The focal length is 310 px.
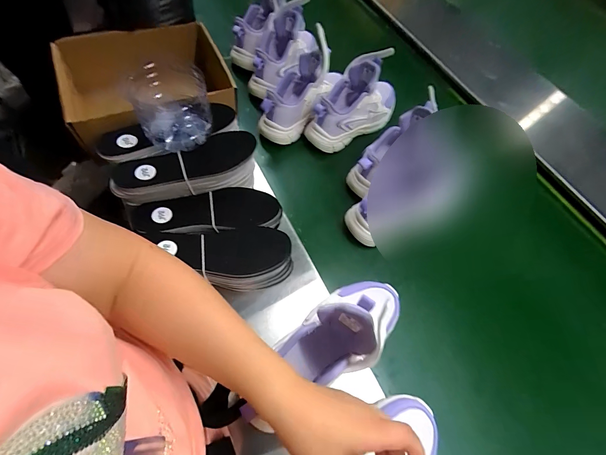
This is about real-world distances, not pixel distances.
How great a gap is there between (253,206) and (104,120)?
0.257 m

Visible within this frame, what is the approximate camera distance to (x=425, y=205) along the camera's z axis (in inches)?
22.62

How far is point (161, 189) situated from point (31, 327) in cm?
33.4

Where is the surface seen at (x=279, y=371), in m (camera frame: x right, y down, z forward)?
(-0.019, 0.117, 0.253)

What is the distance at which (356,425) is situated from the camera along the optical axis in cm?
24.3

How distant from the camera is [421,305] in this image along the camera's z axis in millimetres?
514

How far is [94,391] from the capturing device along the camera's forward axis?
158 mm

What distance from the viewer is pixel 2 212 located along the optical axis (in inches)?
6.68

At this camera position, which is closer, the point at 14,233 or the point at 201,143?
the point at 14,233

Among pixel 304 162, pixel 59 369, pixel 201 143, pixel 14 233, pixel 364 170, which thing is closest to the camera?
pixel 59 369

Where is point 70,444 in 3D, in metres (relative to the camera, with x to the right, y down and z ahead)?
(-0.108, 0.100, 0.144)

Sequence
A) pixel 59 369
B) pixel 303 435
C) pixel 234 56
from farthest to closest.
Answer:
pixel 234 56 > pixel 303 435 > pixel 59 369

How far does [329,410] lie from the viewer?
245mm

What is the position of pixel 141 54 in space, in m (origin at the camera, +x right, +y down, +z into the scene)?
(-0.291, -0.310, 0.560)

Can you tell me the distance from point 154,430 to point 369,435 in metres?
0.161

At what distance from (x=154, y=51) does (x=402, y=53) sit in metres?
0.693

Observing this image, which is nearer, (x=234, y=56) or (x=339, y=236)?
(x=339, y=236)

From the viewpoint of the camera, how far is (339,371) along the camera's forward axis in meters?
0.333

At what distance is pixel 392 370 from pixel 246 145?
0.410 m

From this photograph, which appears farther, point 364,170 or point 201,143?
point 364,170

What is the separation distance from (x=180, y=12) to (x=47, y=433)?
69.0cm

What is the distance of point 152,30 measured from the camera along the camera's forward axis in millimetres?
584

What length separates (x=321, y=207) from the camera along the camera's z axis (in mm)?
586
